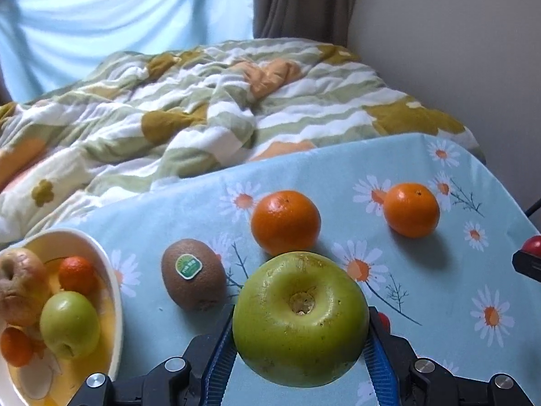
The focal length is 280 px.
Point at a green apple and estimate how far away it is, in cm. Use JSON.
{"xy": [301, 314], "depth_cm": 9.1}
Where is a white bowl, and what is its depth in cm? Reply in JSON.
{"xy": [61, 248], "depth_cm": 20.3}
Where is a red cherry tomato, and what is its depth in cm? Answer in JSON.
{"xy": [539, 246], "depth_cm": 16.7}
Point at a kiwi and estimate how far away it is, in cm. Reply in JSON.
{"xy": [192, 272], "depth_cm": 19.6}
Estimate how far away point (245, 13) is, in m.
1.053
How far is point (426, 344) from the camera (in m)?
0.218
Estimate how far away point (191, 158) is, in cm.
45.8
